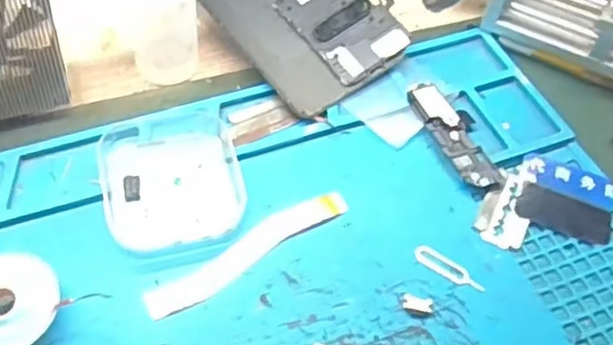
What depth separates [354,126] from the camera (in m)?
0.347

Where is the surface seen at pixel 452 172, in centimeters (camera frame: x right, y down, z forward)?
(7.1, 0.0, 33.5)

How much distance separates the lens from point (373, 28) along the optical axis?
14.49 inches

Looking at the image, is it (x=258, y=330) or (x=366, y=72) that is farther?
(x=366, y=72)

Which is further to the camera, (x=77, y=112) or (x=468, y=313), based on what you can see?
(x=77, y=112)

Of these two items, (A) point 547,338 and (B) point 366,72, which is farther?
(B) point 366,72

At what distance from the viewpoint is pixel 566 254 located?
1.041 ft

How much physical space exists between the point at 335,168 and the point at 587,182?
0.123 m

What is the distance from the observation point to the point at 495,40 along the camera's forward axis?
39.1cm

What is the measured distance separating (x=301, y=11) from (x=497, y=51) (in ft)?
0.373

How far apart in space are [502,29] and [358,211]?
152 mm

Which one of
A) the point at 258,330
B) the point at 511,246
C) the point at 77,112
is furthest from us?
the point at 77,112

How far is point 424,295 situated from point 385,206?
0.151ft

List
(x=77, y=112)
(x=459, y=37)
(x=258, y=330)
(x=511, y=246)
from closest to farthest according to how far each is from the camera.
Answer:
(x=258, y=330) → (x=511, y=246) → (x=77, y=112) → (x=459, y=37)

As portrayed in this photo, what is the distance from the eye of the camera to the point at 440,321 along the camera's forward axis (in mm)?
292

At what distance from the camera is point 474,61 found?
382 millimetres

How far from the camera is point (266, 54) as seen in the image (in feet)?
1.183

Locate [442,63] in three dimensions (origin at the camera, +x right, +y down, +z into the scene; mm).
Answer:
(75, -61, 376)

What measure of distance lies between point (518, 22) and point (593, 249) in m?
0.139

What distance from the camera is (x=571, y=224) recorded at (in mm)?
328

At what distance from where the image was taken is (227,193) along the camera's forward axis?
314 millimetres

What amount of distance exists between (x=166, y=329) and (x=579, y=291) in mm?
180

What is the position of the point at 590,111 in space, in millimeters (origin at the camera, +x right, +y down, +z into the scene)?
(152, -33, 373)
